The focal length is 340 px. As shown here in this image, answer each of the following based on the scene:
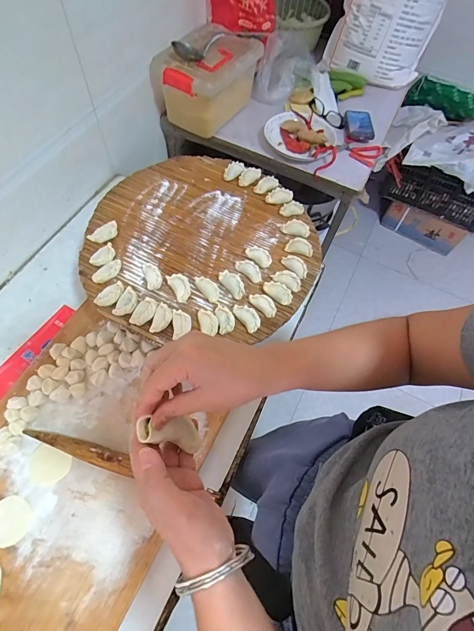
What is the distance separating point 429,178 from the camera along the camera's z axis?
5.036ft

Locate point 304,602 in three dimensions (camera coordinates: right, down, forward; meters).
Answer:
(0.062, 0.265, 0.314)

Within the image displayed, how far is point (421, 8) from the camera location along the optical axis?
3.135 feet

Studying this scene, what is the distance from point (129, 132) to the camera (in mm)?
925

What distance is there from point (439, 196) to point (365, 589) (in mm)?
1749

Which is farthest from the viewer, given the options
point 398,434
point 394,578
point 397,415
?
point 397,415

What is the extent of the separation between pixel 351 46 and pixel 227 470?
4.210ft

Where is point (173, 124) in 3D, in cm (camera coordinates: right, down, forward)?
(-18.8, -56.5, 100.6)

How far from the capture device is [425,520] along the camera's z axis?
0.734ft

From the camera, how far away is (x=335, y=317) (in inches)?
61.78

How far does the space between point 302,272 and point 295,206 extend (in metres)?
0.165

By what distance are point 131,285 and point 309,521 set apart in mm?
468

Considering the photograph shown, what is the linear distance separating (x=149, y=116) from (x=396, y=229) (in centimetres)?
141.3

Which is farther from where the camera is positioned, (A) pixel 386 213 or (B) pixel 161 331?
(A) pixel 386 213

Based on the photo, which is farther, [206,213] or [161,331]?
[206,213]

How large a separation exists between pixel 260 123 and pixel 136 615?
1188 millimetres

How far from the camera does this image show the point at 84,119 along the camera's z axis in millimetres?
772

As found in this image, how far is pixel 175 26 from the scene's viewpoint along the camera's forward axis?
3.015ft

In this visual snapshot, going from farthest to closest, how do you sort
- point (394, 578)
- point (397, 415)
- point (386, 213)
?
point (386, 213) > point (397, 415) > point (394, 578)

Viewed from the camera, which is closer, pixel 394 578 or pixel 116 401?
pixel 394 578

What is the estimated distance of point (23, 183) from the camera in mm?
699

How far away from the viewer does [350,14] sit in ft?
3.475

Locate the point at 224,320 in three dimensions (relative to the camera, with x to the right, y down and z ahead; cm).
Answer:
(-2.2, 0.8, 58.6)
